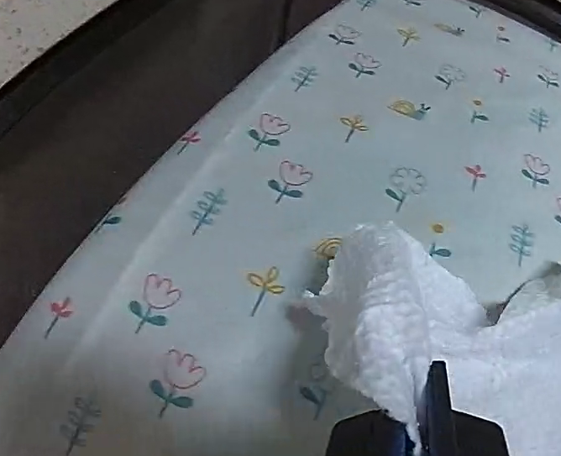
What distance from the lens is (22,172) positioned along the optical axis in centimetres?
23.9

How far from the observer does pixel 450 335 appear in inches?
6.38

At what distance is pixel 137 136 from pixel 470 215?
0.706ft

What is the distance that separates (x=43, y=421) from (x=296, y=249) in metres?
0.115

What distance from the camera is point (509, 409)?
0.504 ft

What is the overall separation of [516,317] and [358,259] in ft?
0.205

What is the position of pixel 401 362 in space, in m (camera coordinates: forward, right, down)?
(0.131, 0.031, 0.036)

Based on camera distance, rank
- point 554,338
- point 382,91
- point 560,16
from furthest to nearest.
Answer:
point 560,16 > point 382,91 > point 554,338

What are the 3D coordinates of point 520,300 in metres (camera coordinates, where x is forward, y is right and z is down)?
(0.182, 0.091, 0.028)

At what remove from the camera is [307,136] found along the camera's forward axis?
0.238 m

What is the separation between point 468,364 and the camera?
0.154 meters

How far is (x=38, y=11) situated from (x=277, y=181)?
0.419ft

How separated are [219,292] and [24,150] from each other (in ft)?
0.429

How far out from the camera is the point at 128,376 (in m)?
0.166

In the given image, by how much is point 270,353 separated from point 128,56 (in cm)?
18.7

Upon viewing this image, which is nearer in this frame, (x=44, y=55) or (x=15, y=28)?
(x=15, y=28)

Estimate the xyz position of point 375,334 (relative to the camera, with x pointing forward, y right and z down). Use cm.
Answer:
(13.6, 2.5, 2.9)

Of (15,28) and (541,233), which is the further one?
(541,233)

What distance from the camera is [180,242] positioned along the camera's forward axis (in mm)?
199

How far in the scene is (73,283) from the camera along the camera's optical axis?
0.606 feet

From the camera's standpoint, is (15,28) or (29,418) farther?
(15,28)

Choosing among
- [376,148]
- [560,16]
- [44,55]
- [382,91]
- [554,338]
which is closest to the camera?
[554,338]

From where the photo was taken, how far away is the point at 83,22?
0.211 metres
